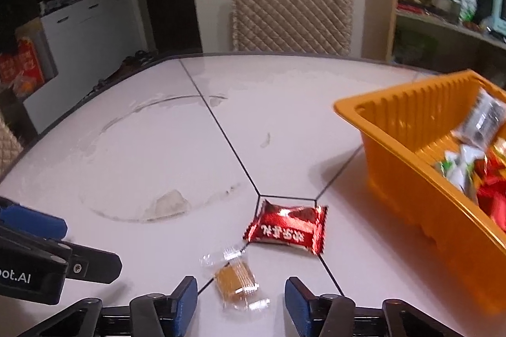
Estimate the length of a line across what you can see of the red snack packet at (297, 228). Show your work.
Physical span ≈ 5.0 cm
Opposite edges: (251, 223), (324, 231)
Span in pixels = √((324 − 251)² + (231 − 223)²) = 73 px
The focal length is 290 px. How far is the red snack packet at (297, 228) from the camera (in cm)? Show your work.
Depth = focal length × physical span / span in pixels = 290 × 5.0 / 73 = 19.9 cm
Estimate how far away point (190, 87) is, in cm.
38.1
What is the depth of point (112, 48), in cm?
219.6
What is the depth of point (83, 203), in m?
0.244
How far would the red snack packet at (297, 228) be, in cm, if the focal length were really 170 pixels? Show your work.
Depth = focal length × physical span / span in pixels = 170 × 5.0 / 73 = 11.6 cm
